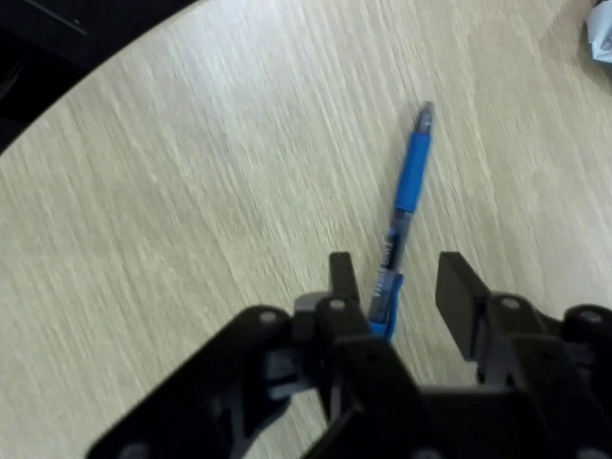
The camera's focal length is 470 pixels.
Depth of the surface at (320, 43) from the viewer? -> 23 centimeters.
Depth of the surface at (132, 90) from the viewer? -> 23 centimeters.
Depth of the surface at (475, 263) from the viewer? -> 25 centimeters.
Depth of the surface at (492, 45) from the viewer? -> 24 centimeters.
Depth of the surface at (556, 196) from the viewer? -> 25 centimeters.
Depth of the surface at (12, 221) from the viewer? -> 23 centimeters.
